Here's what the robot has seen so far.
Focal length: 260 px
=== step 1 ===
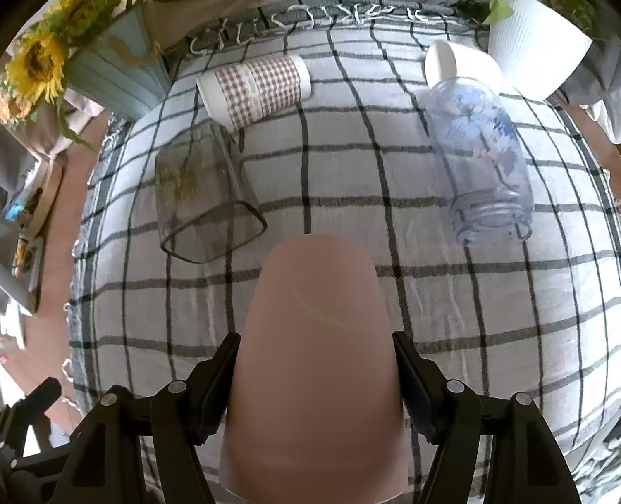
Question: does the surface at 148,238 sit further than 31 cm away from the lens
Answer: No.

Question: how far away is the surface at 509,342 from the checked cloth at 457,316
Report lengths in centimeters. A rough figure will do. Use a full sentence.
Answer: The actual distance between the checked cloth at 457,316 and the surface at 509,342 is close to 5 cm.

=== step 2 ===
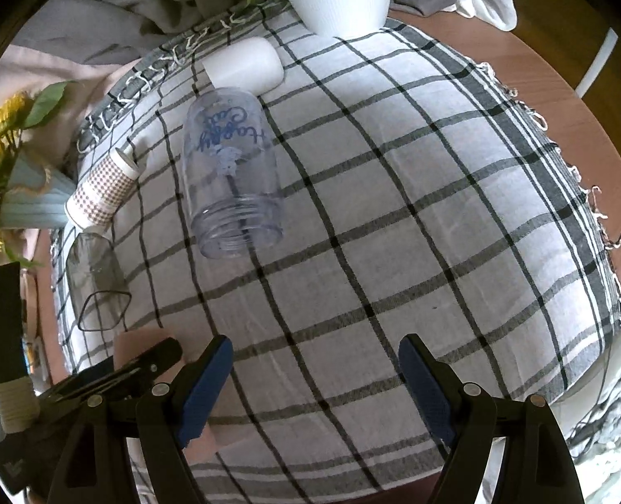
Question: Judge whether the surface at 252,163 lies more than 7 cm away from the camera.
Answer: Yes.

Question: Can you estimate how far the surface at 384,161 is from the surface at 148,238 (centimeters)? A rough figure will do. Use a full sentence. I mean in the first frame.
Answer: Measured in 3D, the distance from the surface at 148,238 to the surface at 384,161 is 22 cm.

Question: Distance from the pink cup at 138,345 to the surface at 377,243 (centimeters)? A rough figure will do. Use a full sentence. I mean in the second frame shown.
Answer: The vector from the surface at 377,243 to the pink cup at 138,345 has a length of 19 cm.

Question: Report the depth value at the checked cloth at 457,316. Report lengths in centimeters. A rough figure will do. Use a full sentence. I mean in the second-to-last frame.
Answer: Measured from the camera, the checked cloth at 457,316 is 15 cm away.

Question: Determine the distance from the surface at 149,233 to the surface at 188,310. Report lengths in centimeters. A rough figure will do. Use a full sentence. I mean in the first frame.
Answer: The estimated distance from the surface at 188,310 to the surface at 149,233 is 9 cm.

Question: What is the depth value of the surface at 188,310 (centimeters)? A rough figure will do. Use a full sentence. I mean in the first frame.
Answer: The surface at 188,310 sits 18 cm from the camera.

